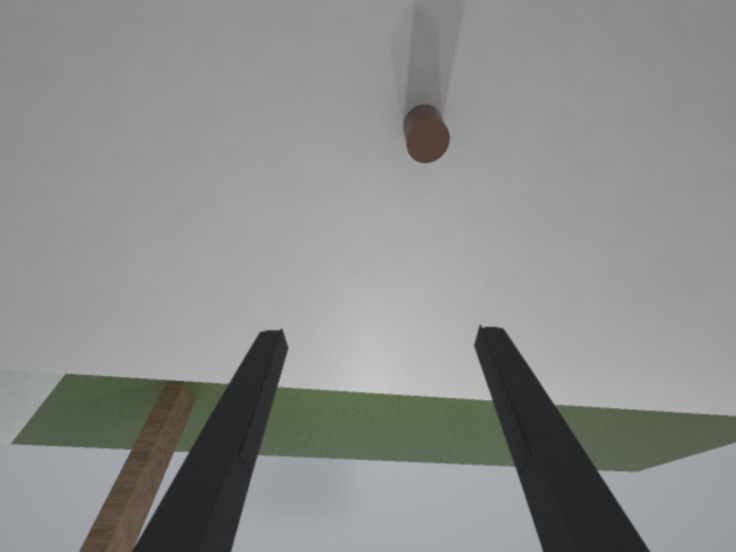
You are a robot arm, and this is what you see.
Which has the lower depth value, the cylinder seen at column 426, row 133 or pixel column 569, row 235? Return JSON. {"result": "cylinder seen at column 426, row 133"}
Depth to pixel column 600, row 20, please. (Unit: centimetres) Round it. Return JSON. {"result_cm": 15}
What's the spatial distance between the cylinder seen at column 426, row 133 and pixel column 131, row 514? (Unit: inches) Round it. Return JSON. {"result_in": 109}
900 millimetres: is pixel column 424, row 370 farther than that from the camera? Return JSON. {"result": false}
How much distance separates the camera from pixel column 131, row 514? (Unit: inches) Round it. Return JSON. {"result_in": 73}
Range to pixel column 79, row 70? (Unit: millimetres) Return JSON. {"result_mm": 164}
